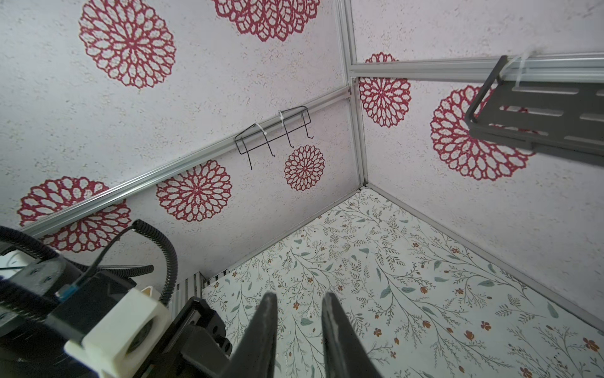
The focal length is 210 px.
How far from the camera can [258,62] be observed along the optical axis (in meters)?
0.596

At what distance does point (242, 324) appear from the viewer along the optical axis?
0.566m

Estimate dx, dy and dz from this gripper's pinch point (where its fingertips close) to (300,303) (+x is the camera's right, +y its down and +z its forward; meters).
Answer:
(0.002, 0.253, 0.474)

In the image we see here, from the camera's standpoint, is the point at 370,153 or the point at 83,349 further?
the point at 370,153

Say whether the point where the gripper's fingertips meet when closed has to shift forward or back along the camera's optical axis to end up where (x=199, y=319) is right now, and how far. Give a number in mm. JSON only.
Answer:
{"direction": "forward", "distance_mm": 106}

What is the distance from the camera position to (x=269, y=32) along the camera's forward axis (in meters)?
0.581

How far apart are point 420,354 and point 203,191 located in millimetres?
664

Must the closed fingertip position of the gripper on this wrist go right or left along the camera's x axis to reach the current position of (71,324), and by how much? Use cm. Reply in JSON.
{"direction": "left", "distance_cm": 11.8}

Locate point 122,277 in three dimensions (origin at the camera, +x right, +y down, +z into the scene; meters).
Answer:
(-0.114, 0.057, 0.135)

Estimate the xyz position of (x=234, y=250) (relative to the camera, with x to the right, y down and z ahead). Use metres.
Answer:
(-0.245, 0.236, 0.792)

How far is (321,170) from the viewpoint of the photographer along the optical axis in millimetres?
832

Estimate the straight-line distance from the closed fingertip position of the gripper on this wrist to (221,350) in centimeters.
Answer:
12.2

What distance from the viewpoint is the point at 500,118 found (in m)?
0.347

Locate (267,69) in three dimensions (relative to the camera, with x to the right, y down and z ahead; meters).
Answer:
(-0.093, -0.309, 0.613)

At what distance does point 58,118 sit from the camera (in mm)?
462

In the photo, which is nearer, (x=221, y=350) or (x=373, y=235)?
(x=221, y=350)

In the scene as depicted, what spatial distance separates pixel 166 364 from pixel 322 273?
0.503 metres

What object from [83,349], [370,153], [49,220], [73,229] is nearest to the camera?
[83,349]

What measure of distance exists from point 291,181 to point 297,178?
1.01 inches

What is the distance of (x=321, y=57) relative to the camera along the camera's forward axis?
0.670m

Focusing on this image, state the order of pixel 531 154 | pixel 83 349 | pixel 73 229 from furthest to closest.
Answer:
pixel 73 229 → pixel 531 154 → pixel 83 349

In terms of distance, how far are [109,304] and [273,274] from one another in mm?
583

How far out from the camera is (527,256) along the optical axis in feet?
1.584

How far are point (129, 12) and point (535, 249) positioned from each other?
1.003m

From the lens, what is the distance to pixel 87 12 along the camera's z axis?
42.5cm

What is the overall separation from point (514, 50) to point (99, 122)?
84.9 cm

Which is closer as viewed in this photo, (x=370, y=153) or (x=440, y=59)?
(x=440, y=59)
